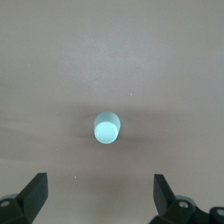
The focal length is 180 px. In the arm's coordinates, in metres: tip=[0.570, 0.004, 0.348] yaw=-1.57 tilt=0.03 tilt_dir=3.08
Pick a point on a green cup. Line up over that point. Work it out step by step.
Green cup: at (107, 127)
Going straight down, the gripper lands at: (109, 121)
Error right in the image: about -0.004 m
Error up in the image: about -0.015 m
Image right, in the arm's axes = (cos(yaw), sin(yaw)) = (cos(-1.57), sin(-1.57)) = (0.001, -1.000)
Image up, in the arm's axes = (-sin(yaw), cos(yaw)) = (1.000, 0.001)
Move = error right * image right + error up * image up = -0.004 * (0.001, -1.000) + (-0.015) * (1.000, 0.001) = (-0.015, 0.004) m
New position = tip + move = (0.570, 0.004) + (-0.015, 0.004) = (0.555, 0.008) m
Length of the move = sqrt((-0.015)^2 + 0.004^2) = 0.016 m
Already lined up (within 0.02 m)? 0.016 < 0.02, so yes
